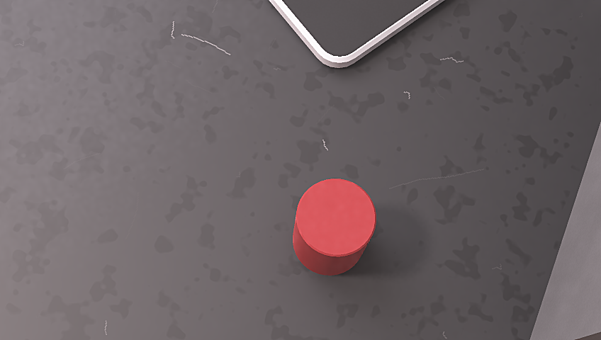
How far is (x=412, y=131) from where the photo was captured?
1.102 ft

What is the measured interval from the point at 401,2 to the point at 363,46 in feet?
0.085

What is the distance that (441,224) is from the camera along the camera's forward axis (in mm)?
324

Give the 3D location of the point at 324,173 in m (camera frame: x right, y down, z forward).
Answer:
(0.009, 0.002, 0.329)

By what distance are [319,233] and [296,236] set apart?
0.049 ft

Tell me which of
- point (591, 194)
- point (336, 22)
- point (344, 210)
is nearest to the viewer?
point (344, 210)

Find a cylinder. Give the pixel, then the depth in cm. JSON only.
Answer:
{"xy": [333, 226], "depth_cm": 28.5}

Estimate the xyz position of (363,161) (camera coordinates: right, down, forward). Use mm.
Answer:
(25, -3, 331)

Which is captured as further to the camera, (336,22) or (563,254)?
(336,22)

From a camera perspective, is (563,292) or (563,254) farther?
(563,254)

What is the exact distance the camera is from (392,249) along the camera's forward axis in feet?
1.052

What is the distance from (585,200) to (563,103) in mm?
48

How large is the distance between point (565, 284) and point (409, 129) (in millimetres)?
86

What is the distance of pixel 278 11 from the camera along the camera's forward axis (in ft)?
1.140

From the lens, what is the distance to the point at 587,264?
0.916 feet

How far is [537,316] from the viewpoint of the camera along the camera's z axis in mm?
315

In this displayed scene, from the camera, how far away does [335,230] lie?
28.5 cm

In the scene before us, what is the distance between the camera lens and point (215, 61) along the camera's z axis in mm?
341
